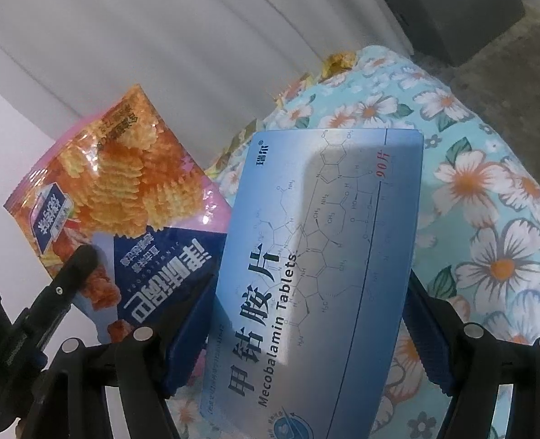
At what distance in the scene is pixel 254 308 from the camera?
9.6cm

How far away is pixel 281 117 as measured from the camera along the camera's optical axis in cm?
40.9

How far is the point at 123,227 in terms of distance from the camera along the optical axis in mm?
183

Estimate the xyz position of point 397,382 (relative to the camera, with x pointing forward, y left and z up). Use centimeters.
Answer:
(12.6, -6.7, -9.3)

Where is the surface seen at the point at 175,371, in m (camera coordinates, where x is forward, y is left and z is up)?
(0.072, 0.029, -0.045)

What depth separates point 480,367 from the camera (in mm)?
50

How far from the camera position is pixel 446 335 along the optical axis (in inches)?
2.55

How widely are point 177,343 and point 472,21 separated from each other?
1.18 m

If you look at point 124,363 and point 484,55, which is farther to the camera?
point 484,55

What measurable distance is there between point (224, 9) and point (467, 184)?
1.04 metres

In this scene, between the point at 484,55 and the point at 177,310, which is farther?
the point at 484,55

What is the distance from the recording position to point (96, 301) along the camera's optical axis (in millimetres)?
177

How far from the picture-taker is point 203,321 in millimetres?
98

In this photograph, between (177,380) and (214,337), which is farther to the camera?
(214,337)

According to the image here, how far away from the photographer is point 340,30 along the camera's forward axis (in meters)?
0.84

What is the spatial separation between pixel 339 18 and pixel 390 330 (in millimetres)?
1090

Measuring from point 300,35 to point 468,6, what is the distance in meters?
0.67

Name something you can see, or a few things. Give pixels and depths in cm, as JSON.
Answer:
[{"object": "grey cabinet", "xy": [454, 10], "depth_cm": 60.8}, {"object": "blue tablet box", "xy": [317, 283], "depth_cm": 8.6}]
